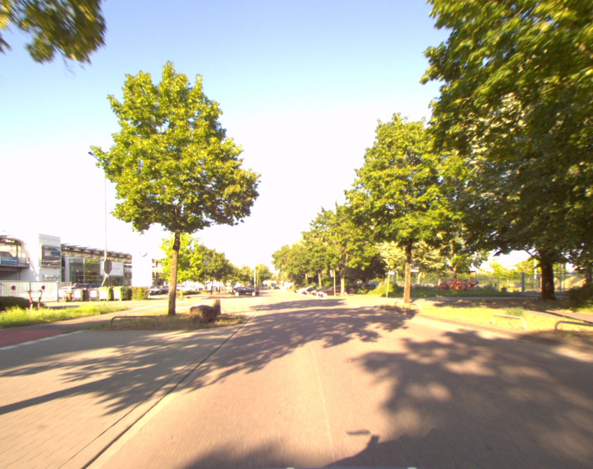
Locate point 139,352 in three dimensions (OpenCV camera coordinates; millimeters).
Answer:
(-3856, 2879, 8396)

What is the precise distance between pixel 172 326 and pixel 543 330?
12354 millimetres

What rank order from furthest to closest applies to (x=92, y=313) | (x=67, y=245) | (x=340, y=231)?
(x=67, y=245) → (x=340, y=231) → (x=92, y=313)

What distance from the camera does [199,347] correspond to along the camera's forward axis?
30.5 feet

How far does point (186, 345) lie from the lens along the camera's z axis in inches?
378

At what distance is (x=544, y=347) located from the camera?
855cm

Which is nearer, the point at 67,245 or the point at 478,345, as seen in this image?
the point at 478,345

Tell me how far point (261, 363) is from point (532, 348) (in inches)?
268

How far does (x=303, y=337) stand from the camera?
1080 centimetres

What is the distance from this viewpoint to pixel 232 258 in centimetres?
7741

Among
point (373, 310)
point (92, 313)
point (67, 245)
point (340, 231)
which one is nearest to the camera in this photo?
point (92, 313)

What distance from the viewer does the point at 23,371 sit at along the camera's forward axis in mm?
6510

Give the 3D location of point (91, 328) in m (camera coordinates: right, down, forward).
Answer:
(-7.11, 3.25, 11.98)

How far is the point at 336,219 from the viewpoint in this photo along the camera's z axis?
43197 millimetres

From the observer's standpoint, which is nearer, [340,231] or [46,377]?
[46,377]

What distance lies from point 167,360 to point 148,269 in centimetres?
3394

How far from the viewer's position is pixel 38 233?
51833mm

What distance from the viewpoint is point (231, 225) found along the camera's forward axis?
60.3ft

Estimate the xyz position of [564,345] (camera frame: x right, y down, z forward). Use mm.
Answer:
(6196, 2566, 8136)

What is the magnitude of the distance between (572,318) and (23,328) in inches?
809

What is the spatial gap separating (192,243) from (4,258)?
29890mm

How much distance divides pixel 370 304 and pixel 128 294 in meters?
23.2
